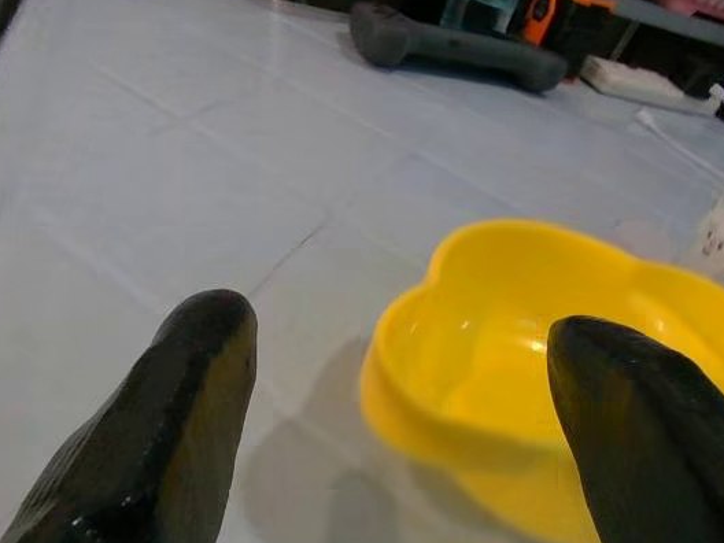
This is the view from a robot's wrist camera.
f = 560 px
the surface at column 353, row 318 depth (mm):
221
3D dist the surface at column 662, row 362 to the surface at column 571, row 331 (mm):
21
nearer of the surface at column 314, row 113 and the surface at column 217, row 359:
surface at column 217, row 359
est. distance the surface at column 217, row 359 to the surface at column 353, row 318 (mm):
145
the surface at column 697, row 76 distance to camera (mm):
685
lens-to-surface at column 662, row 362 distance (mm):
77
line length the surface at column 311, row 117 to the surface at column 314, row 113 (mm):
9
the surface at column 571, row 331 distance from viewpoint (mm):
96
